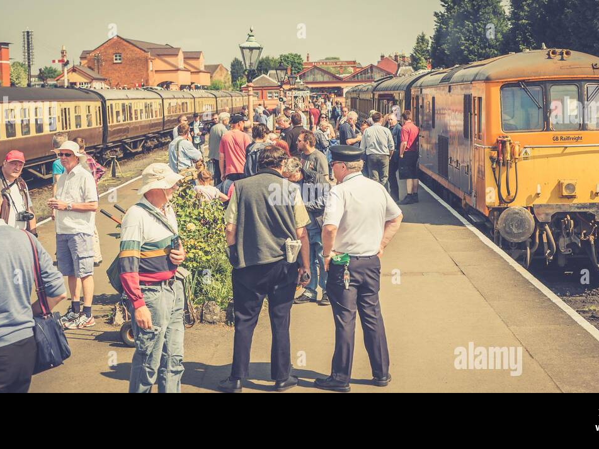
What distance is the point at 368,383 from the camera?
7.20 m

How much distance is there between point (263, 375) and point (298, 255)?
123 cm

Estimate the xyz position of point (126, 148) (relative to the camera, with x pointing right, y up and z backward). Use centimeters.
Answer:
(-757, 332, -3649)

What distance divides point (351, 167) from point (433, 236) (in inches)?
285

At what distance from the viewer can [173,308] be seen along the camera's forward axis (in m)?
6.19

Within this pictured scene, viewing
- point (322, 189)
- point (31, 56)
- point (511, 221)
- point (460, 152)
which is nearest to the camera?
point (322, 189)

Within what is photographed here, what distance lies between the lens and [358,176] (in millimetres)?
7065

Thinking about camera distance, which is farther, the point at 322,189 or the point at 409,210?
the point at 409,210

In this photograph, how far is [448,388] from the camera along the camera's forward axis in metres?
7.01

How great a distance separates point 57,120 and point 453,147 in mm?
15076

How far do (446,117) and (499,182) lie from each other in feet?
15.2

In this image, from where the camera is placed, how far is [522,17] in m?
38.8

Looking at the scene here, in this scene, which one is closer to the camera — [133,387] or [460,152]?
[133,387]

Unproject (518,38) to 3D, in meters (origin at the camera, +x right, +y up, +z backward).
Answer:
(10.28, 8.74, -38.93)

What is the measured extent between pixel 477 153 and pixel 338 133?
585 cm

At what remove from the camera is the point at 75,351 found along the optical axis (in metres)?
8.12

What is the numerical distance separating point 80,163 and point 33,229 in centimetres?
94

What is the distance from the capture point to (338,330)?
7.01m

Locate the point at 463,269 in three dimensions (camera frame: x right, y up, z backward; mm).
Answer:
(2273, -630, -11531)

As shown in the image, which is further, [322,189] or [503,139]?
[503,139]

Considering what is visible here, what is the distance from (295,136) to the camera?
44.5ft

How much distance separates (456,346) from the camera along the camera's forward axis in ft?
26.8

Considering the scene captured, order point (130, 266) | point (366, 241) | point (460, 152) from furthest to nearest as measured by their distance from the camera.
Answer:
point (460, 152) → point (366, 241) → point (130, 266)
